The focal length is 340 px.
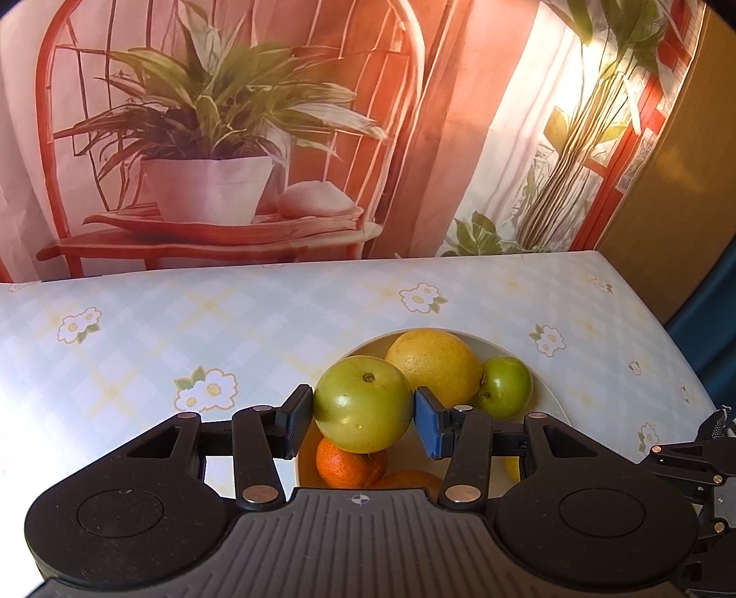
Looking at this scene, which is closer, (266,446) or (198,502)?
(198,502)

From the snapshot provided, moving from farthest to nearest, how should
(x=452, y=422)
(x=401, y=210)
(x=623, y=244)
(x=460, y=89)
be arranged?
(x=623, y=244)
(x=401, y=210)
(x=460, y=89)
(x=452, y=422)

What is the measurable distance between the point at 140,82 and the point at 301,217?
23.7cm

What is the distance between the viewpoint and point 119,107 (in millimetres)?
220

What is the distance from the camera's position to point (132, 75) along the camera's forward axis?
7.94 inches

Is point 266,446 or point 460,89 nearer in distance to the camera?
point 266,446

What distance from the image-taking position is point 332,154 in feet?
1.096

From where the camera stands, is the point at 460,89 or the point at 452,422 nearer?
the point at 452,422

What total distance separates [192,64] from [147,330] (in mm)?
233

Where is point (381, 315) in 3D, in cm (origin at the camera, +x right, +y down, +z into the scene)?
(1.6, 0.5, 28.8)

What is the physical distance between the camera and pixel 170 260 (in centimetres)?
37.3

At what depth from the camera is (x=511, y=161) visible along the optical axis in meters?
0.408

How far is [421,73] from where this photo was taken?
28.3 centimetres

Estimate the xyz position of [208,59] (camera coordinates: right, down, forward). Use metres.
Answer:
(-0.133, -0.219, 0.220)

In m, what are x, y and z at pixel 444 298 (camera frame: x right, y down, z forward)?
(0.078, -0.011, 0.318)

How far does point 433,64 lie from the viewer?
27.8 cm

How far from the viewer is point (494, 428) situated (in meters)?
0.092

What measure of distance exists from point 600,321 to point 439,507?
399 millimetres

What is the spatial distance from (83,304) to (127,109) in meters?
0.185

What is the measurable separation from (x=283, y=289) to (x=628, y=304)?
46.3 centimetres

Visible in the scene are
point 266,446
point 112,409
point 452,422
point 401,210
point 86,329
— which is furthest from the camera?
point 401,210

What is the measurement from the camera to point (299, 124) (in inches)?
11.67

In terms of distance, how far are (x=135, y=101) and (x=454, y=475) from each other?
0.358m
